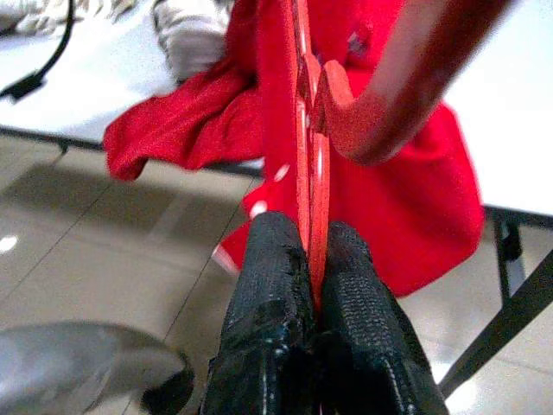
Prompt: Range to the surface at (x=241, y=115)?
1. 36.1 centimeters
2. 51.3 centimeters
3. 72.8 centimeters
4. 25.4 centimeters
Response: 1

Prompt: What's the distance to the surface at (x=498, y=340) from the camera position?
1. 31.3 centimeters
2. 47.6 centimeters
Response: 2

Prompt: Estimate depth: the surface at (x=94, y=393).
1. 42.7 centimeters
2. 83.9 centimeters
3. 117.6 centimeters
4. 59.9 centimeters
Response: 1

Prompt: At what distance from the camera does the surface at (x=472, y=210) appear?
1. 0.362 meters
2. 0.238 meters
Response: 2

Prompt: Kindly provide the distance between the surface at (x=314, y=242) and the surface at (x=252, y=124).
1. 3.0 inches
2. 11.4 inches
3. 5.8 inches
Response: 2

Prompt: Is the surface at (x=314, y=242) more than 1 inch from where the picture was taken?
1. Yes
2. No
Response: 1

